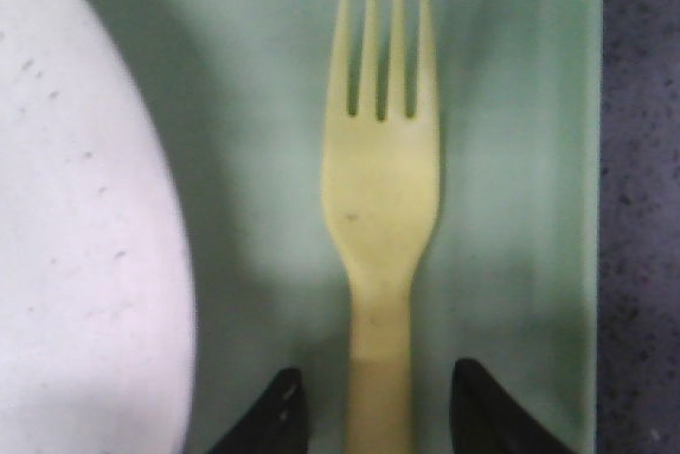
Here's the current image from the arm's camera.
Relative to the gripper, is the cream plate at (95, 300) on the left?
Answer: Yes
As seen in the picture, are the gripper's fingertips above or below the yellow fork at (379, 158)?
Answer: Below
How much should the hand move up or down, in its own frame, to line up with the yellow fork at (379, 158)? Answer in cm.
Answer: 4.6 centimeters up
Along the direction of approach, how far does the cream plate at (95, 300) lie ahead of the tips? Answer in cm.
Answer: ~0.9 centimeters
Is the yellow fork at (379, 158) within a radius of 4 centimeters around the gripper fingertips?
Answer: No
